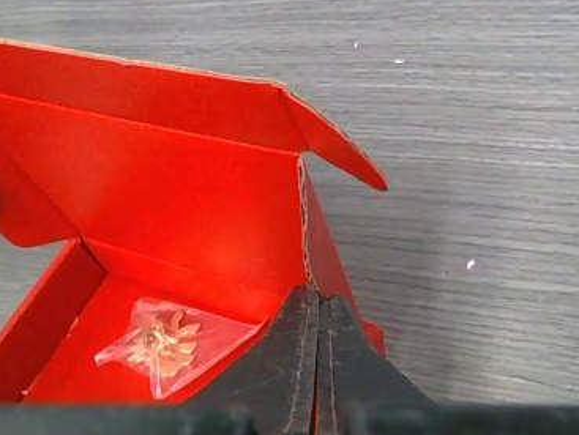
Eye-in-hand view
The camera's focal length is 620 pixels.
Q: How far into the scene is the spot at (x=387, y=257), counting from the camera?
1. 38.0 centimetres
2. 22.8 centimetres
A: 2.
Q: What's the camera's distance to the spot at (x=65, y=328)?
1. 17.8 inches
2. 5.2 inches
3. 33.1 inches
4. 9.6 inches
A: 4.
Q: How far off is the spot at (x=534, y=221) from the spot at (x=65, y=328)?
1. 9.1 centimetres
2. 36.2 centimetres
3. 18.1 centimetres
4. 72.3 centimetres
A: 3.
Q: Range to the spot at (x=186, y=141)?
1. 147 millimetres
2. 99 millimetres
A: 1.
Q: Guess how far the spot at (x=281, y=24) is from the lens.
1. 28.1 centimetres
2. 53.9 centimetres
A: 1.
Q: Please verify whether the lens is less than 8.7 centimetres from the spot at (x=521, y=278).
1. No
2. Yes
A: 1.
